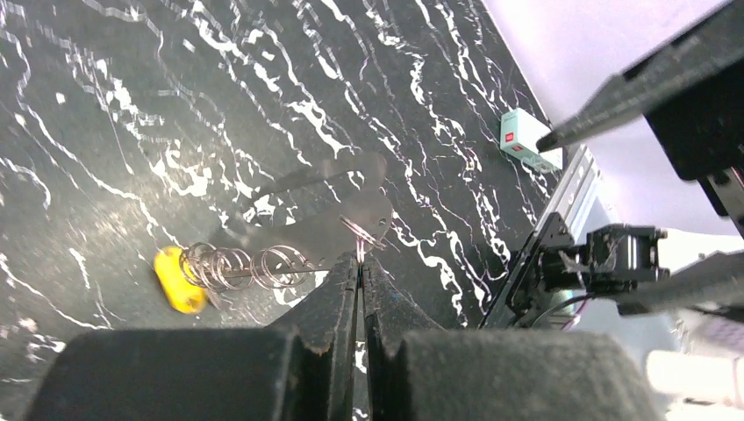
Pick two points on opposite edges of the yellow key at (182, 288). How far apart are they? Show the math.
True size ~ 5.2 cm
Endpoints: (160, 250), (196, 312)
Size in the image = sqrt((196 - 160)**2 + (312 - 250)**2) = 72 px
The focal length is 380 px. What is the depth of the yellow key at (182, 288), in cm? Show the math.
Depth = focal length * true size / size in the image = 380 * 5.2 / 72 = 27.4 cm
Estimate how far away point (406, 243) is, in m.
0.41
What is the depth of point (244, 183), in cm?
31.7
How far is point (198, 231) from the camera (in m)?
0.29
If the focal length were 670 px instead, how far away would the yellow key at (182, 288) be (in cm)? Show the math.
Depth = focal length * true size / size in the image = 670 * 5.2 / 72 = 48.4 cm
